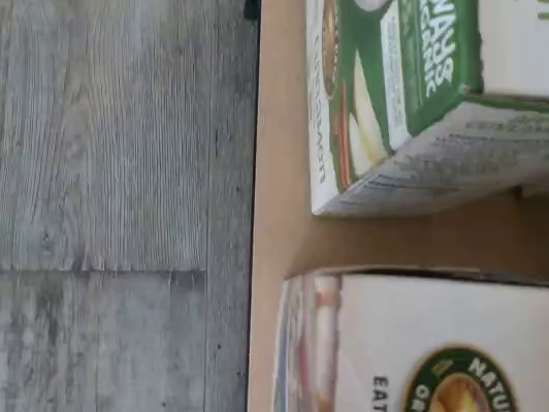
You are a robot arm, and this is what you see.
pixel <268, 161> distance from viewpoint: 32.7 cm
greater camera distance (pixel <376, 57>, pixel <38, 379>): pixel <38, 379>
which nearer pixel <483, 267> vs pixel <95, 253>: pixel <483, 267>
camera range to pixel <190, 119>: 41.0 cm
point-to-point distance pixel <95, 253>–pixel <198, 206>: 7.1 cm
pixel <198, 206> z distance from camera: 40.1 cm
